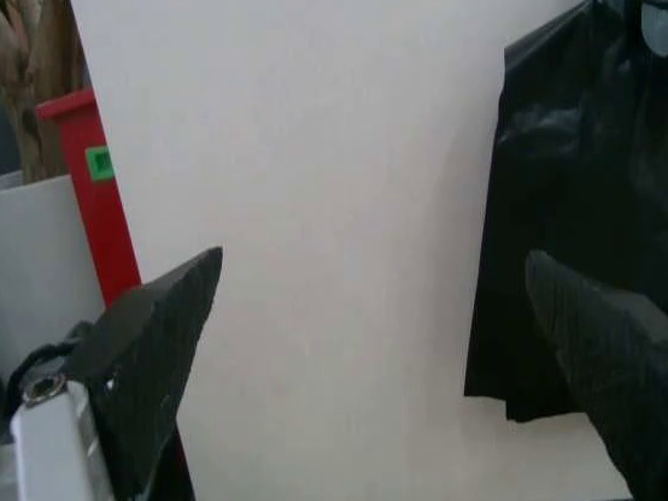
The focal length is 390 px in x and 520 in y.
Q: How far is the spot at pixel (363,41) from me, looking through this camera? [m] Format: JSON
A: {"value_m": 0.436}
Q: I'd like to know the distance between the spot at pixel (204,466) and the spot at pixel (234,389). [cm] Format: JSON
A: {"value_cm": 11.9}
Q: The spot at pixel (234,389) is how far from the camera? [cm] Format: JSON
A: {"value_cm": 55.3}
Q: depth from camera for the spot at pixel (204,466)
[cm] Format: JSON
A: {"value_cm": 59.0}
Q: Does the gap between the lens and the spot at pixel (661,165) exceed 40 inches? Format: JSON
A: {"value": false}
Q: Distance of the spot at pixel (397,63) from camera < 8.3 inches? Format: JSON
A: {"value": false}
